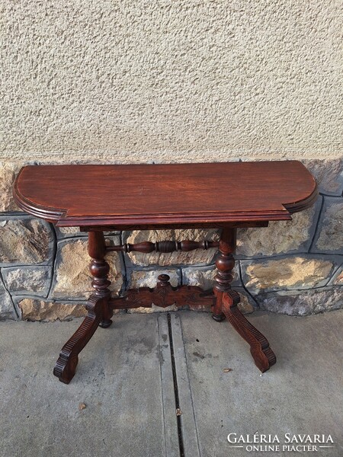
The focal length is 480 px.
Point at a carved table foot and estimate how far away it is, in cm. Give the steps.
Location: (78, 342)
Opposite edges: (59, 380), (100, 299)
Apparent size = √((100 - 59)² + (380 - 299)²) = 91 px
Physical size ≈ 34.6 cm
Distance from the camera = focal length · physical size / apparent size = 480 · 34.6 / 91 = 182.5 cm
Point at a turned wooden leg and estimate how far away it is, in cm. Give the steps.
Location: (93, 309)
Opposite edges: (68, 382), (102, 233)
Apparent size = √((102 - 68)² + (382 - 233)²) = 153 px
Physical size ≈ 59.8 cm
Distance from the camera = focal length · physical size / apparent size = 480 · 59.8 / 153 = 187.6 cm
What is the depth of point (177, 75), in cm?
171.3
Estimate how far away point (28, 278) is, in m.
2.010
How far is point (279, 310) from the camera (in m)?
2.176
